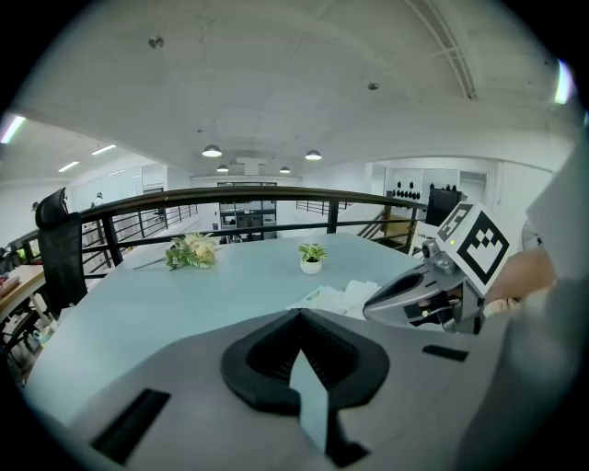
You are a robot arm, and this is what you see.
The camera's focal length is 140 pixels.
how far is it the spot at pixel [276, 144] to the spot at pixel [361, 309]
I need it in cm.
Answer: About 606.4 cm.
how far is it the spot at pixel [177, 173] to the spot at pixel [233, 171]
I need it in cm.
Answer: About 240.7 cm.
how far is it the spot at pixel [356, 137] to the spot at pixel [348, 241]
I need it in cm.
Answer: About 438.2 cm.
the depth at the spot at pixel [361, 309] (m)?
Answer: Its depth is about 0.204 m.
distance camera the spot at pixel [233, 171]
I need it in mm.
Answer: The camera is 5627 mm from the spot at pixel [233, 171].
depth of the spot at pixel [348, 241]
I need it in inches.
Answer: Depth: 27.3 in.
